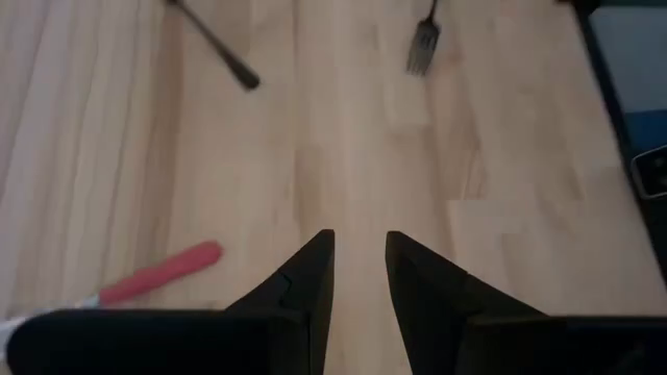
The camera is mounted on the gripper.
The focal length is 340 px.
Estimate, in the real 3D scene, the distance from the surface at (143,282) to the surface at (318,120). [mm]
210 millimetres
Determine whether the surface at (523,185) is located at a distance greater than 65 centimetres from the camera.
no
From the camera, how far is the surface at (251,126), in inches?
12.9 inches
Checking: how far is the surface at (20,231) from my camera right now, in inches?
11.1 inches
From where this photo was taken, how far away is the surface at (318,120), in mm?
335 millimetres
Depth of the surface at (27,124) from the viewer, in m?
0.311 metres
